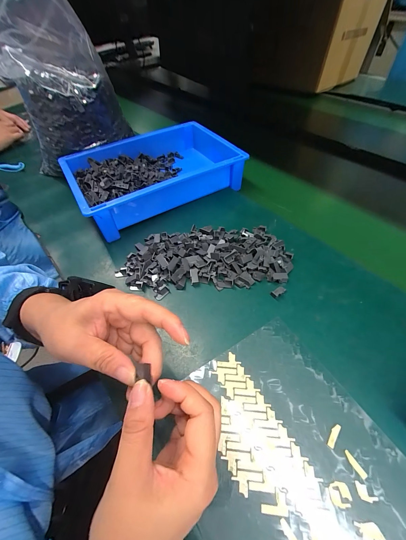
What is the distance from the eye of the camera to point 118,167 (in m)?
0.465

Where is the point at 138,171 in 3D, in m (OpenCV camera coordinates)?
(-0.128, -0.198, 0.467)

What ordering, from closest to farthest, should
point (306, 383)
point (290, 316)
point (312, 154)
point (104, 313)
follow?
point (104, 313) < point (306, 383) < point (290, 316) < point (312, 154)

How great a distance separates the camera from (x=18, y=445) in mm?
201

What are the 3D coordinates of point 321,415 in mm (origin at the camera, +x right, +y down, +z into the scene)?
(117, 144, 232)

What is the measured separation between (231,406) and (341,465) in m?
0.105

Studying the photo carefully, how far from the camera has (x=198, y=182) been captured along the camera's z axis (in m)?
0.424

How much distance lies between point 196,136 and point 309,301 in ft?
1.479

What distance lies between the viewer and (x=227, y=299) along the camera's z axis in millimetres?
319

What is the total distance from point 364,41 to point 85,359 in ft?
4.379

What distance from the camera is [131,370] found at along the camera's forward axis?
0.172 m

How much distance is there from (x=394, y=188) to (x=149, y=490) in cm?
66.3

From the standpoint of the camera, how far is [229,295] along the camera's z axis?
0.323m

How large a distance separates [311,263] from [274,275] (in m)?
0.064

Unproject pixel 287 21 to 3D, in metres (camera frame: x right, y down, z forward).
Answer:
(0.252, -0.739, 0.693)

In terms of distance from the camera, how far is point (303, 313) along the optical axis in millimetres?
299

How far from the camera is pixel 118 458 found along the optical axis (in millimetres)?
138

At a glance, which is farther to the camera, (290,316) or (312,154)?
(312,154)

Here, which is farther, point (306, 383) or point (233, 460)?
point (306, 383)

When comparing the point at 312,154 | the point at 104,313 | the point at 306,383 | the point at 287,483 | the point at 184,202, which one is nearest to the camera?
the point at 104,313

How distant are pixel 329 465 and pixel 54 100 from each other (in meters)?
0.617

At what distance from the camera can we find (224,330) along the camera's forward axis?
291 mm

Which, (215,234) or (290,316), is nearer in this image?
(290,316)
